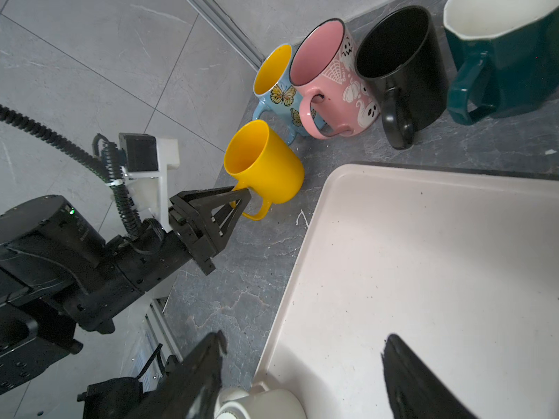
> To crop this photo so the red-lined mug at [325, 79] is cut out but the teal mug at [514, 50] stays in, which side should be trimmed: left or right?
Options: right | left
left
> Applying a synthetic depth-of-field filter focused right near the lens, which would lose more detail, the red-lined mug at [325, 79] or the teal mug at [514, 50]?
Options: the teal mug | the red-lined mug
the red-lined mug
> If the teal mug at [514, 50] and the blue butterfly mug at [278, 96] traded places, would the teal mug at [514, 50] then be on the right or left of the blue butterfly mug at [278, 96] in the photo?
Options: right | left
left
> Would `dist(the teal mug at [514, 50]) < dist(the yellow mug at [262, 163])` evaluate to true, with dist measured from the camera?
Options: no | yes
yes
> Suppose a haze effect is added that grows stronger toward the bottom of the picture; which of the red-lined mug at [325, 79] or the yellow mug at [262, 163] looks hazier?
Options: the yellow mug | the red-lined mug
the yellow mug
